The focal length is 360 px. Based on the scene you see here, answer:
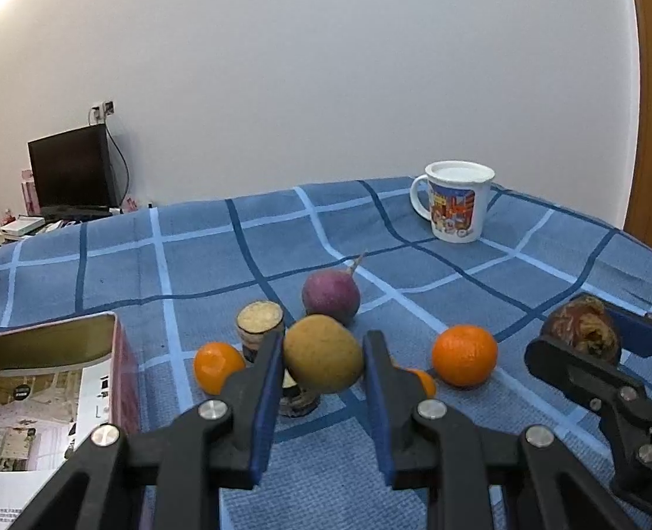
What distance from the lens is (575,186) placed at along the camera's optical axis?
1162mm

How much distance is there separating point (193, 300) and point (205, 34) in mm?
1401

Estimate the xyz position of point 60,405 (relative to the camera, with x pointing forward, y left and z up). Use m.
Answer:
(0.200, 0.199, -0.108)

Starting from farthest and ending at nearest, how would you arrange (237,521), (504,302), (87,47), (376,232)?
1. (87,47)
2. (376,232)
3. (504,302)
4. (237,521)

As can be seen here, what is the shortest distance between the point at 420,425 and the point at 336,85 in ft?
4.472

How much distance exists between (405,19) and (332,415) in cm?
133.2

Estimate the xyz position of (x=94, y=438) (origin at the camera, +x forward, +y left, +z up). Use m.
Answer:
(0.063, 0.052, -0.040)

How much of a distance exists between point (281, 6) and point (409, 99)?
631 millimetres

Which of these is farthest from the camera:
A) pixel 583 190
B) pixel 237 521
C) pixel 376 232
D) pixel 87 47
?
pixel 87 47

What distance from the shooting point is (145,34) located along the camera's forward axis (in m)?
1.282

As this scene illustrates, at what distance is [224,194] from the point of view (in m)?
1.543

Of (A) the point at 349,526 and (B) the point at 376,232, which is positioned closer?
(A) the point at 349,526

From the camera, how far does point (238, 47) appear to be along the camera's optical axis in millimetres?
1241

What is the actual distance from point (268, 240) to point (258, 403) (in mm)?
380

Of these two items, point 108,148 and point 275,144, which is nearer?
point 275,144

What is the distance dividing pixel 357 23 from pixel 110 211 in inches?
54.35

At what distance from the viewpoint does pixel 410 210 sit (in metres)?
0.531

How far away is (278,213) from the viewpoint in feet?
1.559

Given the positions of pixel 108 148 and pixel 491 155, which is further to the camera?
pixel 108 148

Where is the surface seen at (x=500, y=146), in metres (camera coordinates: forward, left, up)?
(1.186, -0.660, 0.440)

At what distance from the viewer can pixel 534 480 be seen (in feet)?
0.174

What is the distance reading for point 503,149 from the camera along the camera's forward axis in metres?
1.188

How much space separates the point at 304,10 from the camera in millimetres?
1124
